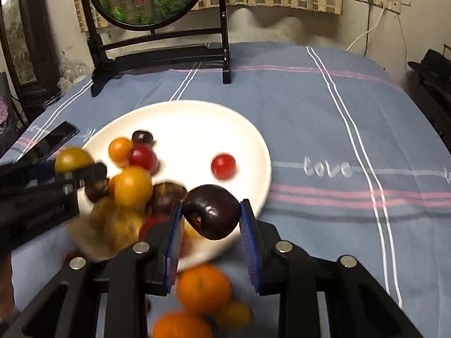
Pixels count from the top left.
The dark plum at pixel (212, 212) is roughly 0.03 metres across.
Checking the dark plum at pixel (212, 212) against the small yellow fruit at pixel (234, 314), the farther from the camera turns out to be the small yellow fruit.
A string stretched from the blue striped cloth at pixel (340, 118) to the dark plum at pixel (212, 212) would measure 0.30 metres.
